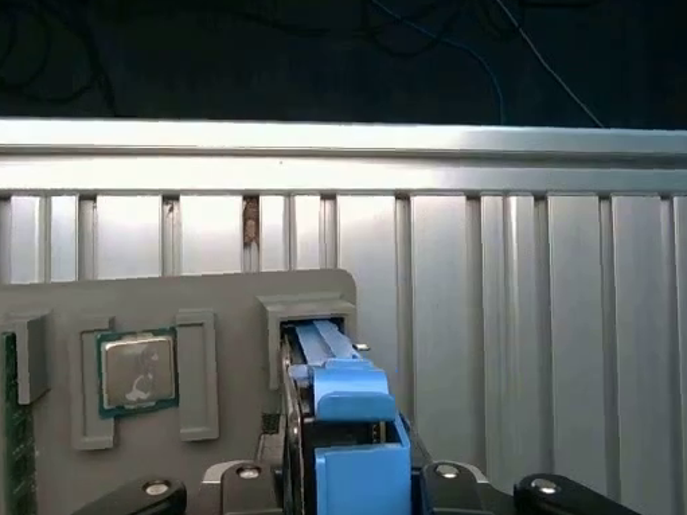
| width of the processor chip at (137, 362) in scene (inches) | 1.3 |
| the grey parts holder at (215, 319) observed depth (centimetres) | 25.4 |
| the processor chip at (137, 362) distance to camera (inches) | 9.6 |
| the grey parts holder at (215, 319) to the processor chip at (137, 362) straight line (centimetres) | 4.0 |
